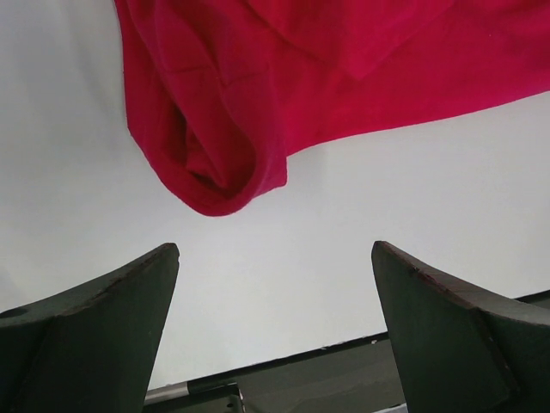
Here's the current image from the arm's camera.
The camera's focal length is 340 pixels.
[request] Is the tool tip left of the red cloth seen at (237, 83)?
[reply] No.
[request] I need the approach-axis distance from the fingertips to the red cloth seen at (237, 83). (Unit: centimeters)
[reply] 2.7 cm.
